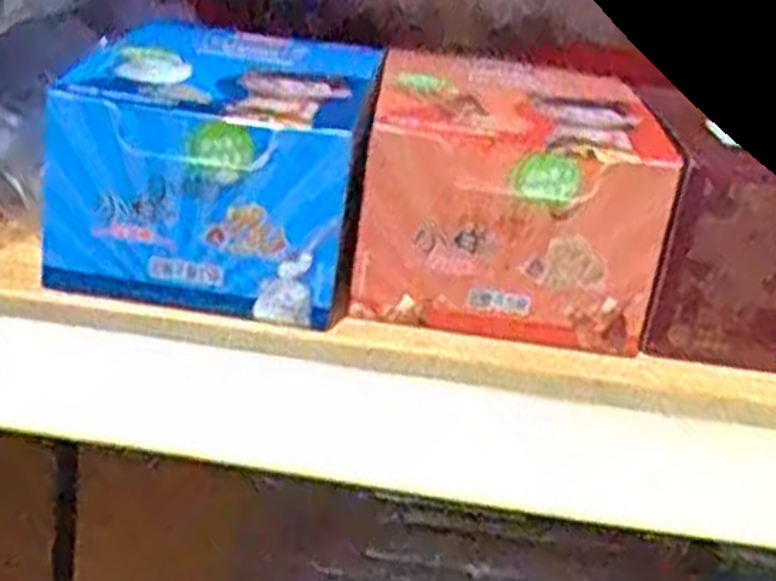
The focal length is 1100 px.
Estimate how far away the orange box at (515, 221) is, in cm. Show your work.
Opposite edges: (364, 179), (668, 223)
Physical size ≈ 8.9 cm
Apparent size = √((668 - 364)² + (223 - 179)²) = 307 px
Depth = focal length · physical size / apparent size = 1100 · 8.9 / 307 = 31.9 cm
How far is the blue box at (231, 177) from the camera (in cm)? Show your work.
Opposite edges: (43, 143), (351, 189)
Physical size ≈ 9.0 cm
Apparent size = √((351 - 43)² + (189 - 143)²) = 311 px
Depth = focal length · physical size / apparent size = 1100 · 9.0 / 311 = 31.8 cm
